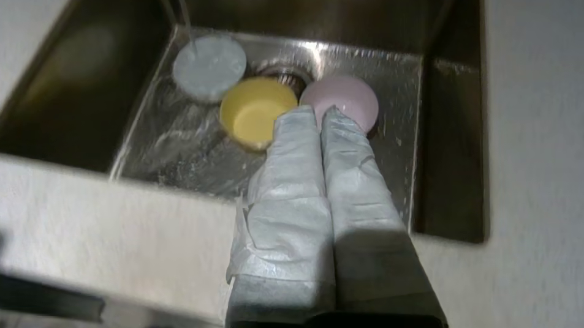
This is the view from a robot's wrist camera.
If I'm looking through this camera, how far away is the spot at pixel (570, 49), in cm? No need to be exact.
Around 40 cm
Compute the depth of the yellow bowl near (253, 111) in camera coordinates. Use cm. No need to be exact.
Around 59 cm
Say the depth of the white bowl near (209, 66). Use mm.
Around 601 mm
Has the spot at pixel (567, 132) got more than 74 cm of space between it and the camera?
No
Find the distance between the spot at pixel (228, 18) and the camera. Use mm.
Around 641 mm
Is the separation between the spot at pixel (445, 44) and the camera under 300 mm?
No
